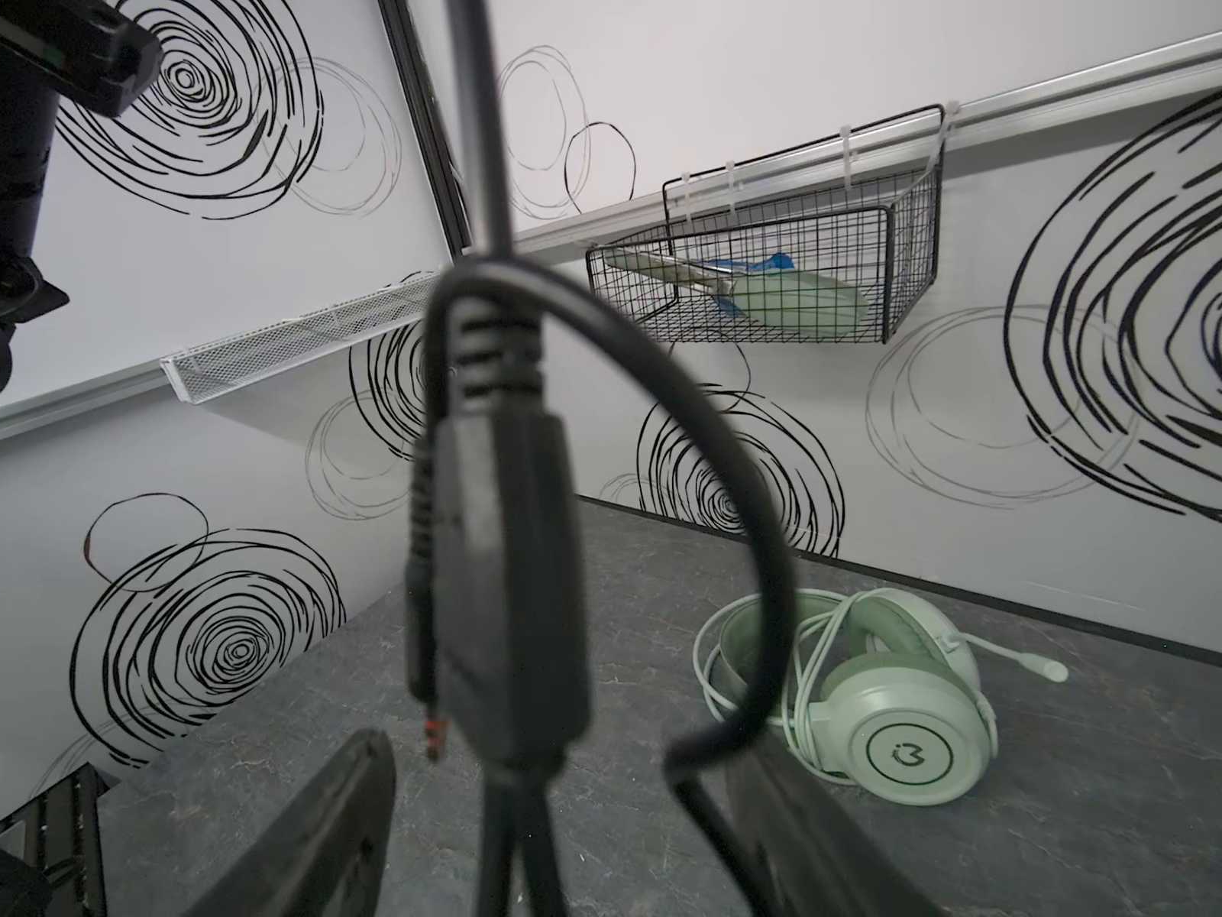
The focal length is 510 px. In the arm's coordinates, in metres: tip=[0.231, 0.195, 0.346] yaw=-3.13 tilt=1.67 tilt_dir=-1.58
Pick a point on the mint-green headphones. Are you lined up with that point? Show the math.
Mint-green headphones: at (897, 730)
Going straight down, the gripper lands at: (552, 748)
Gap right in the image ≈ 0.184 m
Gap up in the image ≈ 0.192 m
Image right, in the arm's axes = (cos(yaw), sin(yaw)) = (cos(-3.13), sin(-3.13)) = (-1.000, -0.012)
Image up, in the arm's axes = (-sin(yaw), cos(yaw)) = (0.012, -1.000)
Move = gap right · image right + gap up · image up = 0.184 · (-1.000, -0.012) + 0.192 · (0.012, -1.000) = (-0.182, -0.194) m
Target = tip + move = (0.231, 0.195) + (-0.182, -0.194) = (0.049, 0.001) m
Distance to move = √((-0.182)² + (-0.194)²) = 0.266 m
Lined up (within 0.02 m)? 0.266 ≥ 0.02, so no
